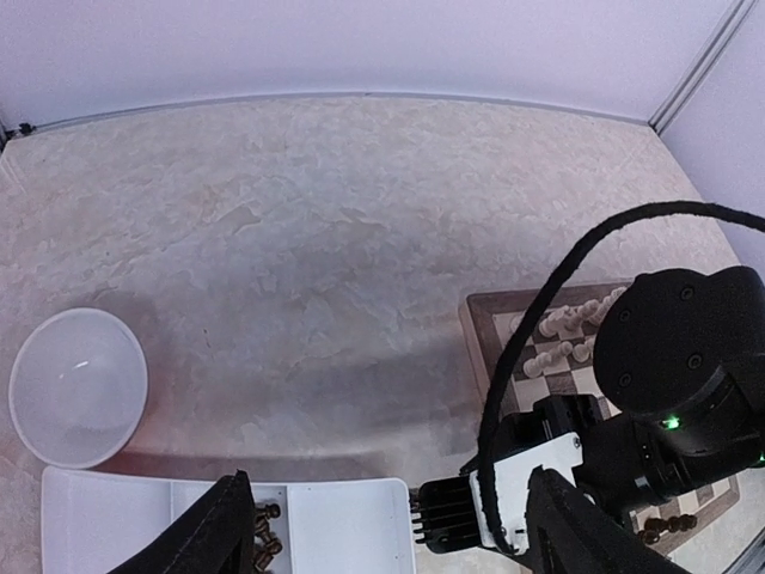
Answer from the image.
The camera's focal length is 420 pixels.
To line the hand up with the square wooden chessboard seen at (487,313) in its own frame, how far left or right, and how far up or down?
90 millimeters to the right; 93 millimeters down
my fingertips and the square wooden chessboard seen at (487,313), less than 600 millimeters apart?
yep
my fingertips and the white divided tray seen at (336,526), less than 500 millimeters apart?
yep
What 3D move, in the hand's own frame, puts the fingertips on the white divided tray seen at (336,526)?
36 millimeters to the left; 190 millimeters down; 108 millimeters forward
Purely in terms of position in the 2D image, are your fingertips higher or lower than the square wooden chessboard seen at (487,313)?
lower
